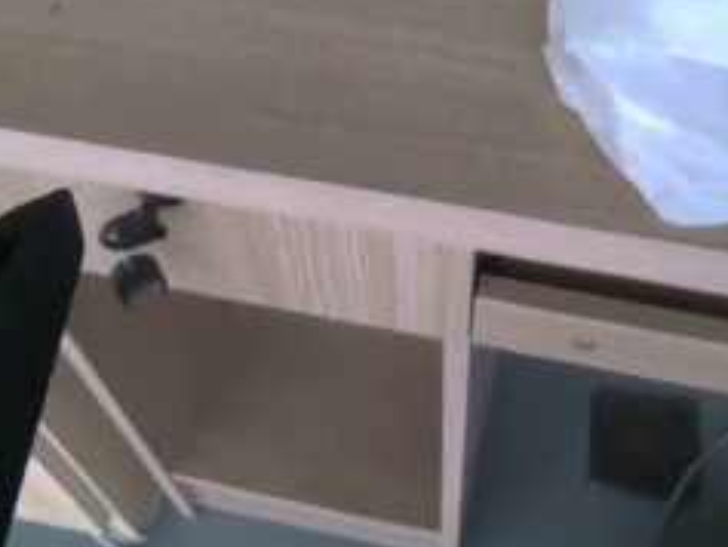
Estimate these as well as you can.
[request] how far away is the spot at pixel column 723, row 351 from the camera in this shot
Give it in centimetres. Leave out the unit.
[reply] 46.5
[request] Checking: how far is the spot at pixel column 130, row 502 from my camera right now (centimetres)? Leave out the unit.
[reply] 98.8
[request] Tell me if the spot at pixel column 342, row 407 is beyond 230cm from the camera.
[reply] No
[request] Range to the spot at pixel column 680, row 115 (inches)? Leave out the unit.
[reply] 13.2
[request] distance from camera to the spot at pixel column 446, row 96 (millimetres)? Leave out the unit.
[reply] 419
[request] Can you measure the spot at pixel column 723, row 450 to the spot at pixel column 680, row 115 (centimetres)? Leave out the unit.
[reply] 81.8
